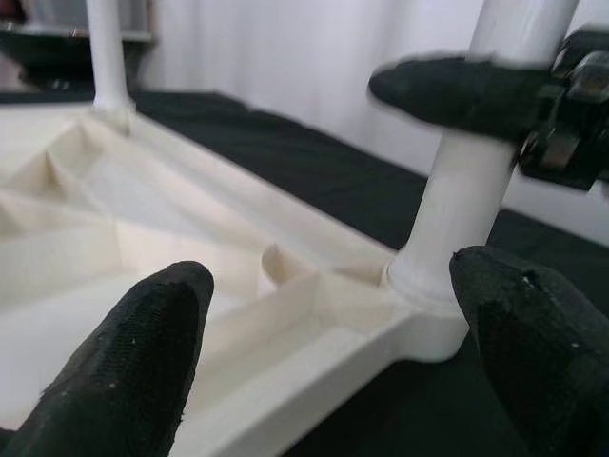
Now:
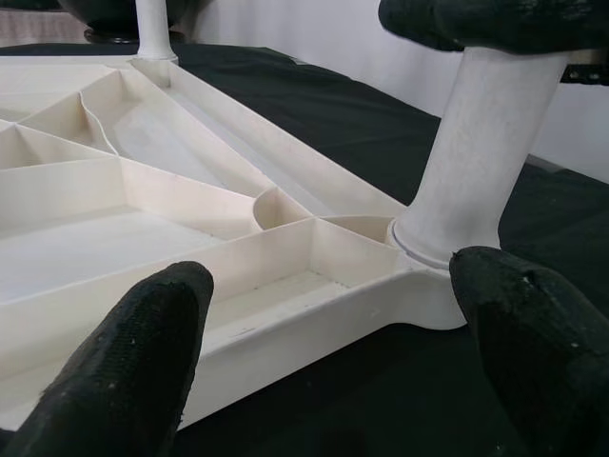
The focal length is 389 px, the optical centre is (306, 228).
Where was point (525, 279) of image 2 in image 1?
on the gripper
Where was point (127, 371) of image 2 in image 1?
on the gripper
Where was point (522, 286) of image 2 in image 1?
on the gripper
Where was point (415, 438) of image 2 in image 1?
out of view
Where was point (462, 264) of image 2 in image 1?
on the gripper
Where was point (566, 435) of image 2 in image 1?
on the gripper
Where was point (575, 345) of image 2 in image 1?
on the gripper
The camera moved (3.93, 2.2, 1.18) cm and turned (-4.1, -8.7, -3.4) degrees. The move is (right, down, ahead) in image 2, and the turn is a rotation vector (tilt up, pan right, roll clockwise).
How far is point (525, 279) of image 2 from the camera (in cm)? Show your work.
Same point in image 1: it moves with the camera, so can't triangulate
Estimated depth ≈ 7.4 cm
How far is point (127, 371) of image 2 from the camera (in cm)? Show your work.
Same point in image 1: it moves with the camera, so can't triangulate
Estimated depth ≈ 6.1 cm
